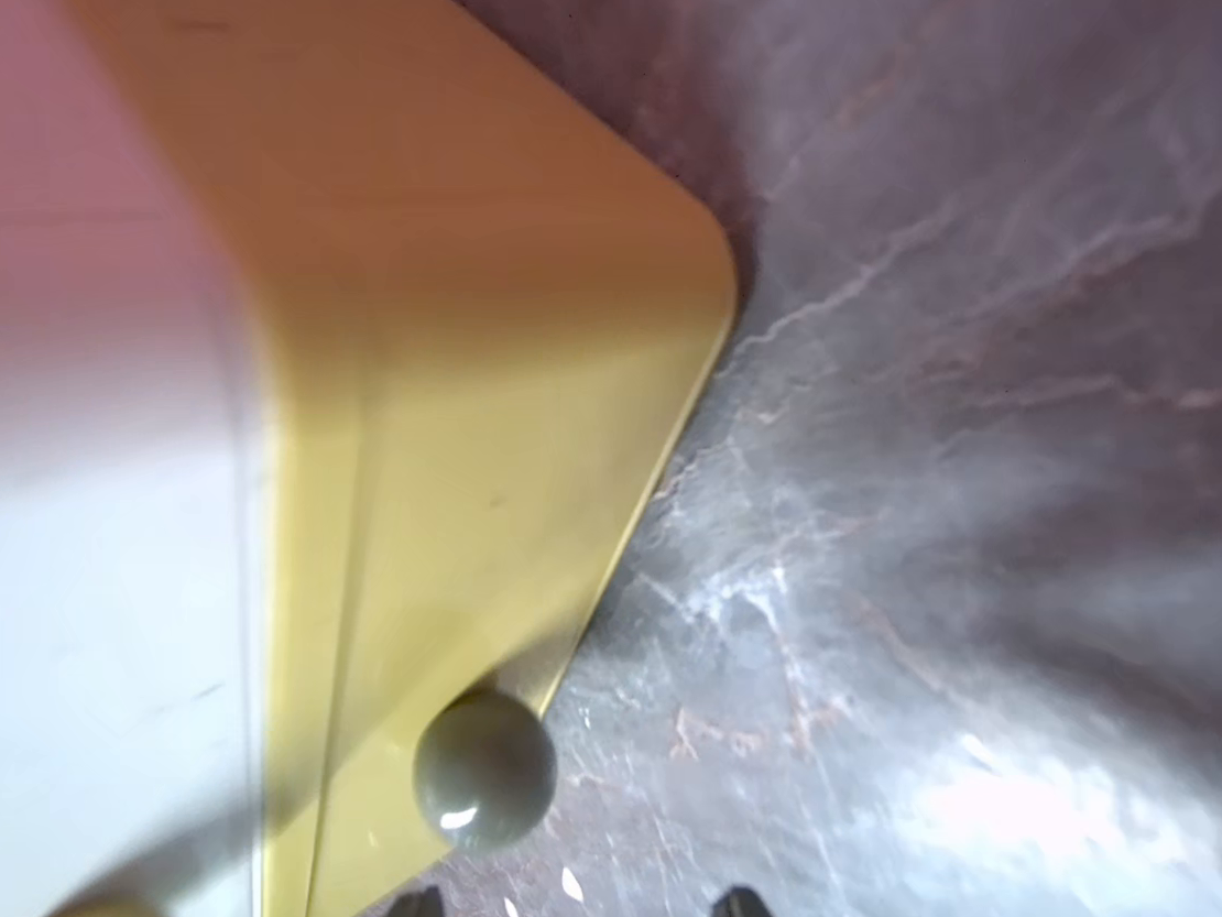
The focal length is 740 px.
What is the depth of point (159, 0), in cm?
10.0
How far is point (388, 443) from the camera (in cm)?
8.2
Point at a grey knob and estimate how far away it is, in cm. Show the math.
Pixel: (486, 755)
Edges: (433, 720), (537, 823)
Size in the image = √((537 - 433)² + (823 - 720)²) = 146 px
True size ≈ 2.7 cm
Distance = focal length × true size / size in the image = 740 × 2.7 / 146 = 13.7 cm
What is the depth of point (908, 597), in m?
0.107
